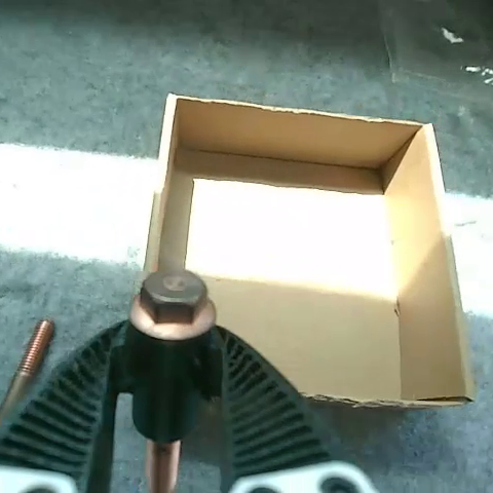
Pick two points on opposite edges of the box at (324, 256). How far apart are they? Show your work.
True span: about 14.8 cm
Edges: (149, 236), (455, 271)
Span in pixels = sqrt((455 - 149)^2 + (271 - 236)^2) = 308 px
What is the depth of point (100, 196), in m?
0.281
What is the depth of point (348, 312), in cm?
26.4
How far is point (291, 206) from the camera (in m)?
0.287
